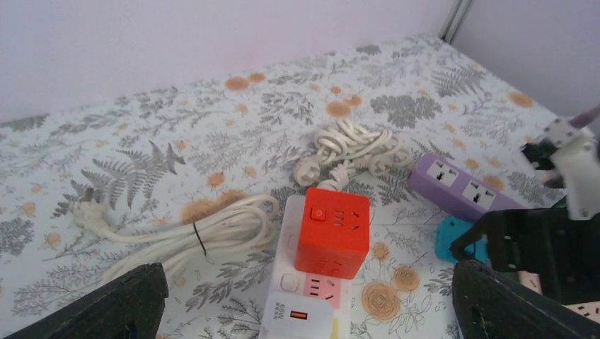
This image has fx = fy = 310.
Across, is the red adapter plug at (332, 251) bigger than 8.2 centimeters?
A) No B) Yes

A

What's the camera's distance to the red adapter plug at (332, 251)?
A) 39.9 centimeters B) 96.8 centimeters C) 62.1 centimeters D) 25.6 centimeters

D

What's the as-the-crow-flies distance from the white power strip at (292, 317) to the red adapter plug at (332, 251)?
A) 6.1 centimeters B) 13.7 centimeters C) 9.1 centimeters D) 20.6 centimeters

A

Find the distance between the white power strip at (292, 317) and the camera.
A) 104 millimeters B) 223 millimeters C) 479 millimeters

B

